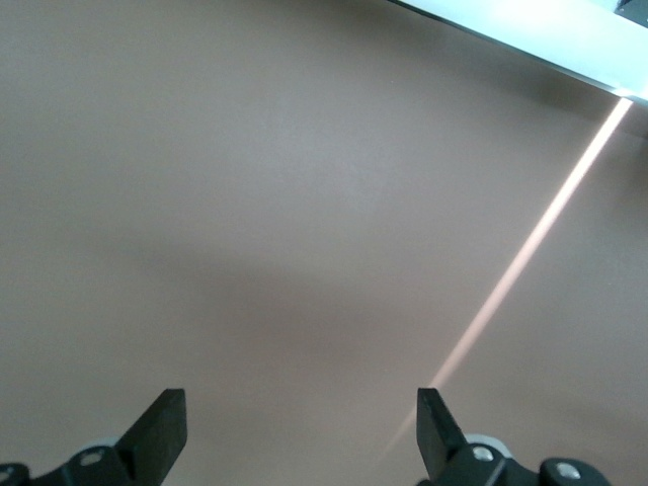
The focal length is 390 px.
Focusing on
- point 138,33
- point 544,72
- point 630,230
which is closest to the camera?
point 138,33

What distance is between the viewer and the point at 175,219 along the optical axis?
0.58 meters

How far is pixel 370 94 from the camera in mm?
577

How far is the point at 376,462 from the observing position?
0.65 meters

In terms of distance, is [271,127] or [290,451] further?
[290,451]

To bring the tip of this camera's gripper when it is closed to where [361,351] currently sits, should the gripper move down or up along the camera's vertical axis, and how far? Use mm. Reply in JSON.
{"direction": "down", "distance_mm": 104}

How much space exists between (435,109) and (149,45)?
16.62 inches

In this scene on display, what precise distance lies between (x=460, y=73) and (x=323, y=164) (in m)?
0.25

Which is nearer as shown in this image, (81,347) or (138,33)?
(138,33)

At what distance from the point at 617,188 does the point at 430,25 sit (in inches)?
15.45

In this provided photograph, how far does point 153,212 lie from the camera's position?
0.57 metres

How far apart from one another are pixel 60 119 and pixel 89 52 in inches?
4.07

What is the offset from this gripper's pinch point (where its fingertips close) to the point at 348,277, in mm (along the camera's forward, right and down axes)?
(445, 44, -15)

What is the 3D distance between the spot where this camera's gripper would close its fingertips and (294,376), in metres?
0.48

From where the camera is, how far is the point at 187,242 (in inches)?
23.01

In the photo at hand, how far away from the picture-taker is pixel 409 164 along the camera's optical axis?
1.949ft

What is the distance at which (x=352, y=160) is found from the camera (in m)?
0.59

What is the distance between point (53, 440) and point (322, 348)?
0.44m

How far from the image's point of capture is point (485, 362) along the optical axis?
0.64m

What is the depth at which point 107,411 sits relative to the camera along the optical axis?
60.8 cm

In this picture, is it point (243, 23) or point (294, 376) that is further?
point (294, 376)

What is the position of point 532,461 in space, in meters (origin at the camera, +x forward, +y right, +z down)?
(0.673, 0.355, 0.370)

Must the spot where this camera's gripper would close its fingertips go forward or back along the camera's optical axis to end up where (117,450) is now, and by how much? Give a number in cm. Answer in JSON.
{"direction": "back", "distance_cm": 4.9}

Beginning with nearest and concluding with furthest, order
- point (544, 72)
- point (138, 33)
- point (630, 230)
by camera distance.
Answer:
point (138, 33)
point (544, 72)
point (630, 230)

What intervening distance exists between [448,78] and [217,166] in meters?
0.37

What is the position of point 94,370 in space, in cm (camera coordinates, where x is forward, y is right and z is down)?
(59.8, -35.7, 18.9)

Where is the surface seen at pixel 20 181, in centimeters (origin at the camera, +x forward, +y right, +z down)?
(55.6, -43.8, -9.4)
